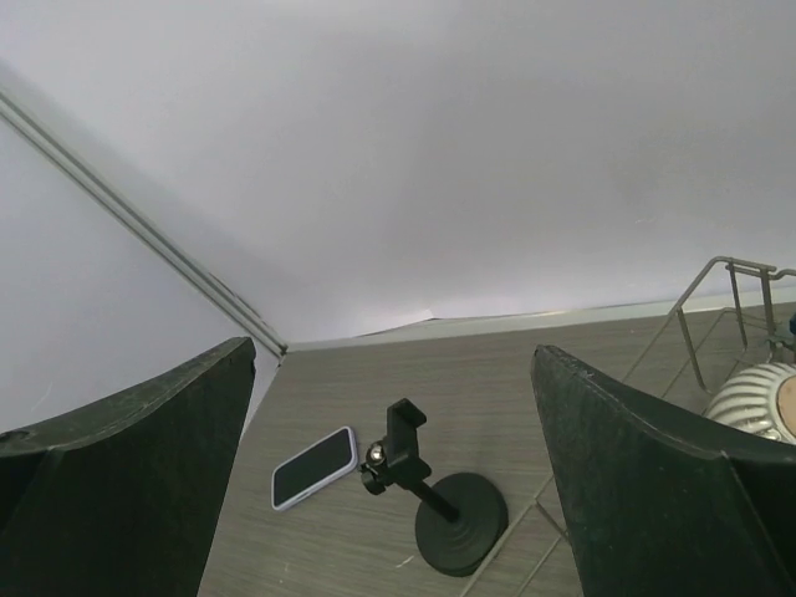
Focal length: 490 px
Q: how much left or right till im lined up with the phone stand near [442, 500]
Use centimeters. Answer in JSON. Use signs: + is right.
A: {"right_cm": 4.8}
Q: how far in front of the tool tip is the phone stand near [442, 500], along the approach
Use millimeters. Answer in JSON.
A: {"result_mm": 86}
